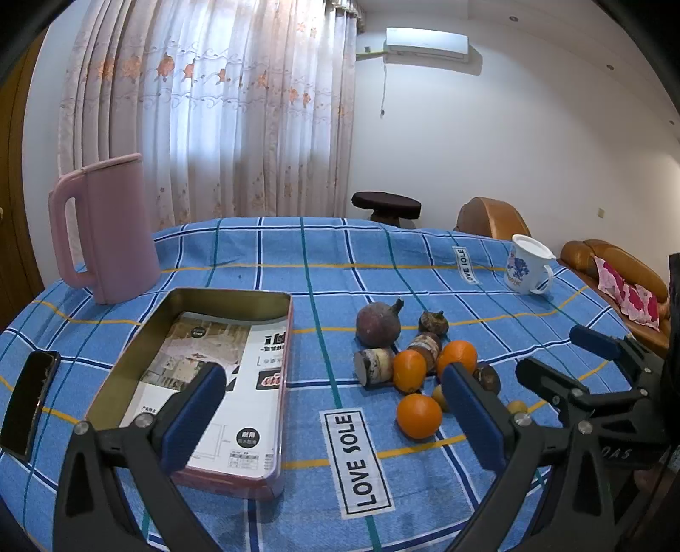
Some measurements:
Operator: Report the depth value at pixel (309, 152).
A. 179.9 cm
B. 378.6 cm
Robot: A
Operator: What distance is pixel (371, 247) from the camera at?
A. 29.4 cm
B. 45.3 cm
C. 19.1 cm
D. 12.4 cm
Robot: B
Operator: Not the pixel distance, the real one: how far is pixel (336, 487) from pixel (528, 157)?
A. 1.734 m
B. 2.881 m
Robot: B
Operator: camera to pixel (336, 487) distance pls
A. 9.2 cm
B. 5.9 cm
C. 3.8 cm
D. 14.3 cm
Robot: D
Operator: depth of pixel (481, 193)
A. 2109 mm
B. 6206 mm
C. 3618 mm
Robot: A
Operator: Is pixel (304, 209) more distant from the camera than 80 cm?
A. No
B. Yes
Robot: B
